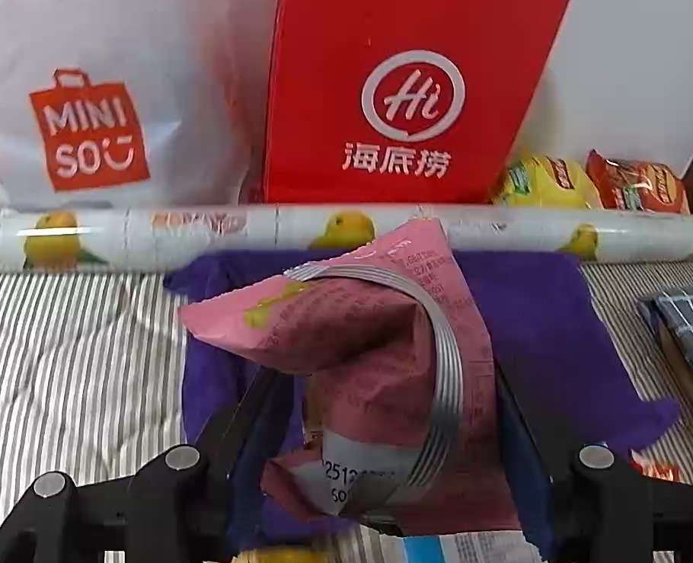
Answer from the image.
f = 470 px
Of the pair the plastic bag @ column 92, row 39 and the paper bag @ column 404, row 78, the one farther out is the paper bag.
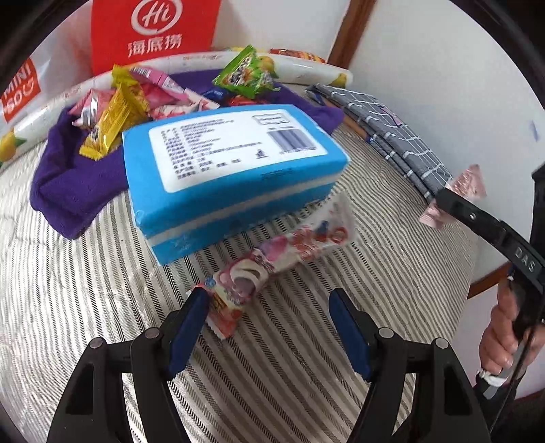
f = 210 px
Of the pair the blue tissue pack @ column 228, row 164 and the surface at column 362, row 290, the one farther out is the surface at column 362, row 290.
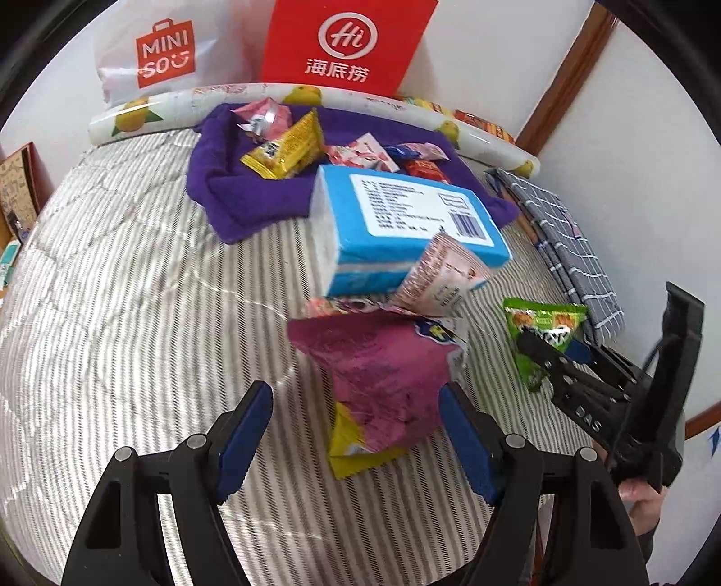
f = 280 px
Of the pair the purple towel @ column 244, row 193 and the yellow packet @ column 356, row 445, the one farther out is the purple towel.
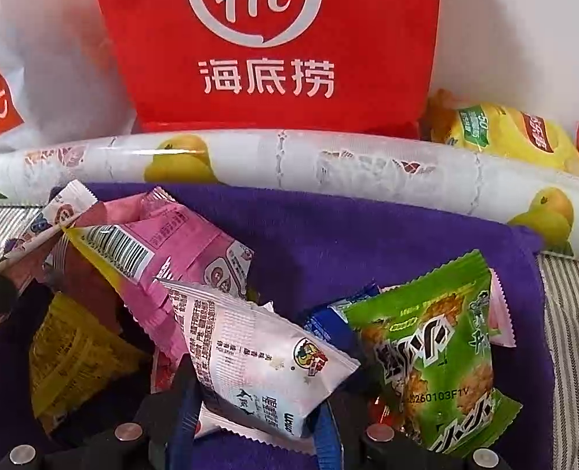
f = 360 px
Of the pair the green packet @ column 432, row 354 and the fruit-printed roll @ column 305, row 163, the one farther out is the fruit-printed roll.
